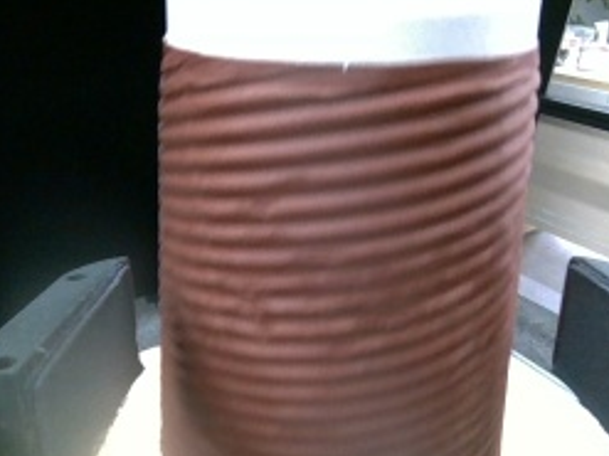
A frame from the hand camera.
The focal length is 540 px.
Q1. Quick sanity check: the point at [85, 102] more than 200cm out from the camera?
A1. Nope.

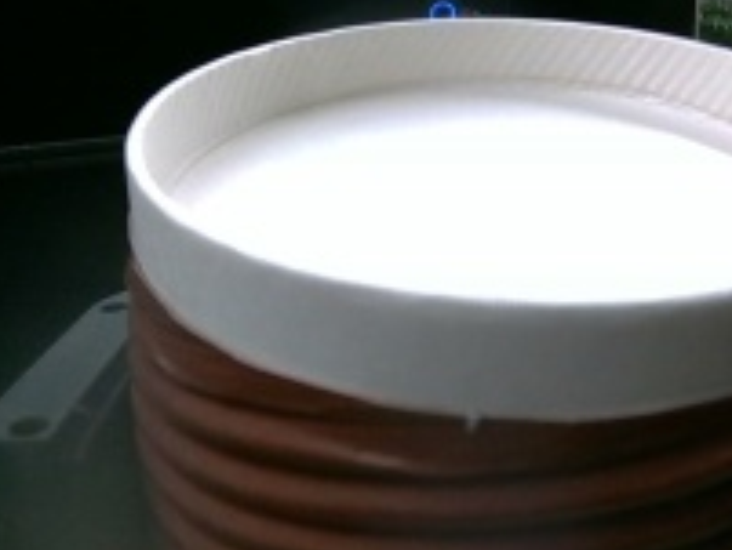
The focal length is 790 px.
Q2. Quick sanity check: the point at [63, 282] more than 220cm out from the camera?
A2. Nope.

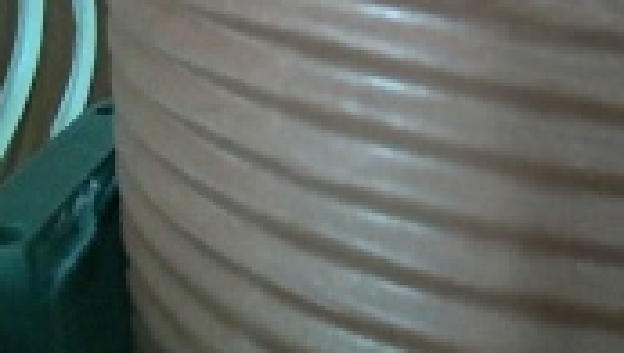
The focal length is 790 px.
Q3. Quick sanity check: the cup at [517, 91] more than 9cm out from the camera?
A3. Nope.

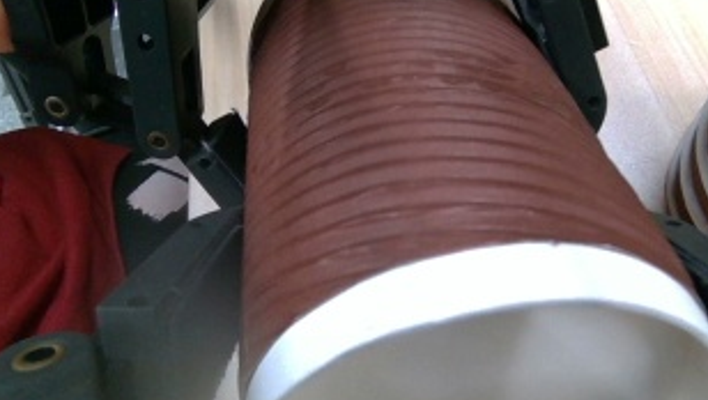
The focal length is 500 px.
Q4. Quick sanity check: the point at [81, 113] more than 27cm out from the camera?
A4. Nope.

